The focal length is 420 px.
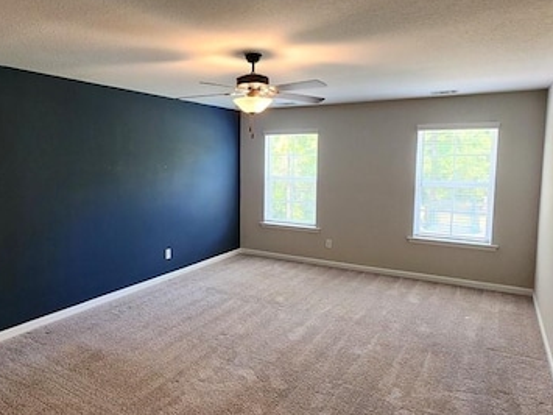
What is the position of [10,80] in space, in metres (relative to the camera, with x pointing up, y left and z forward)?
(1.08, 2.27, 3.35)

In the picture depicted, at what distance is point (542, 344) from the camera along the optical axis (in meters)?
3.78

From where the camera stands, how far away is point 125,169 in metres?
4.56

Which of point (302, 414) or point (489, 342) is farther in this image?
point (489, 342)

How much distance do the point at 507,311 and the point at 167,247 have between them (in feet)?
12.4

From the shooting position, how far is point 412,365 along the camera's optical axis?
331cm

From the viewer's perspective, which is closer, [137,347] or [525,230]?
[137,347]

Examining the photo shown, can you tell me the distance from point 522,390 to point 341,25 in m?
2.63

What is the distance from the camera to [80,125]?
3999 mm

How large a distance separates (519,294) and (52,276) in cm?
503

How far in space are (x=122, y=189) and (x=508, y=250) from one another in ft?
14.6

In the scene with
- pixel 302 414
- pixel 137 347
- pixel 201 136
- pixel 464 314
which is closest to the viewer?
pixel 302 414

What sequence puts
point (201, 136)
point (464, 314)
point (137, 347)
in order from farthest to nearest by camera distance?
point (201, 136) → point (464, 314) → point (137, 347)

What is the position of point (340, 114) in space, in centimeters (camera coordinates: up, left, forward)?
(126, -83, 589)

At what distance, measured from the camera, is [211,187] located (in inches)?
236

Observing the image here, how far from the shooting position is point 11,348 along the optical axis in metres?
3.23

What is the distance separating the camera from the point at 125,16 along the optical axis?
7.26ft

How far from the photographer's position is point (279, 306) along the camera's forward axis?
4453 millimetres

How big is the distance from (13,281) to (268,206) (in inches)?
153

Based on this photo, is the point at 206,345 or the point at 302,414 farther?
the point at 206,345

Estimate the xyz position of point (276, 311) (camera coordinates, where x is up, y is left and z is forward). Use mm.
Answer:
(-1047, 24, 4316)

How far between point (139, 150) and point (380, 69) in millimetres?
2713

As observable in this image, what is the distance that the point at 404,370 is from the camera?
3.23 m
